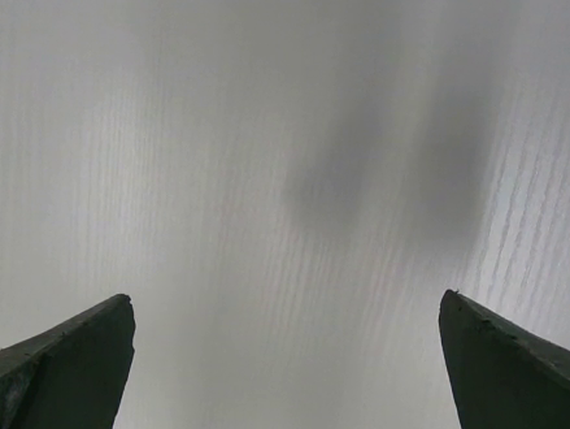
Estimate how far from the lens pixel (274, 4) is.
215 millimeters.
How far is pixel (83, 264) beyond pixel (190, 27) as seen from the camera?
41 millimeters.
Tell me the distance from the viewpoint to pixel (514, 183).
206 millimeters.
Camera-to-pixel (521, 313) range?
216 millimeters.
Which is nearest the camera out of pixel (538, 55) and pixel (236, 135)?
Pixel (538, 55).
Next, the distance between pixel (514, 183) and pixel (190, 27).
154 millimeters.
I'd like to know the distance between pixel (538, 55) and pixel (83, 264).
233 millimeters.
